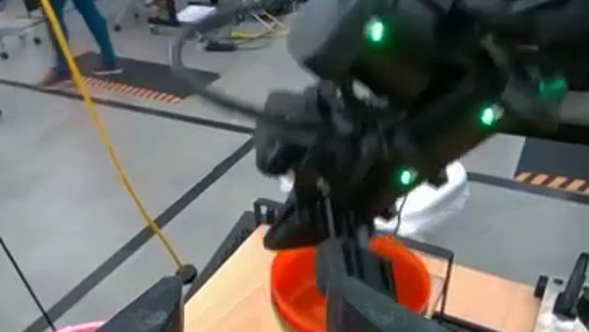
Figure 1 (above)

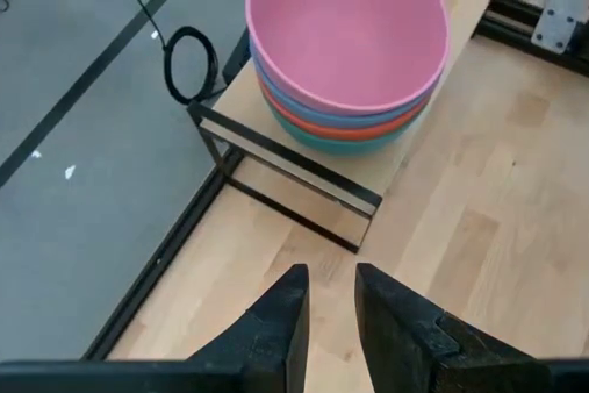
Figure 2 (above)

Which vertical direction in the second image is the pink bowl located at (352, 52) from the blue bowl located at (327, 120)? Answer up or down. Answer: up
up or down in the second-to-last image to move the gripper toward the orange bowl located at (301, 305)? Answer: down
